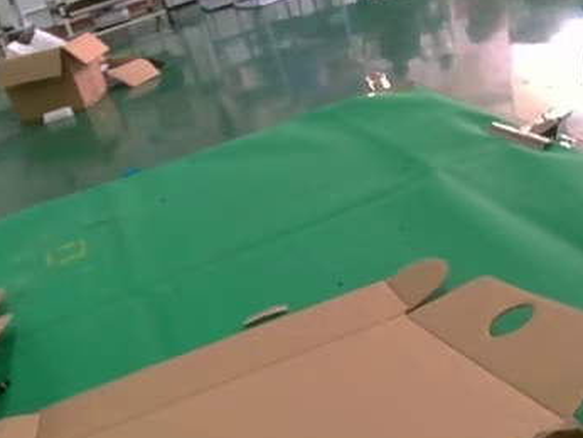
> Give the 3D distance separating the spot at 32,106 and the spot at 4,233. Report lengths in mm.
About 3720mm.
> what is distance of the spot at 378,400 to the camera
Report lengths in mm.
About 320mm.
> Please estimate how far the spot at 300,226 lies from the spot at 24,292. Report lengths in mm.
About 248mm.
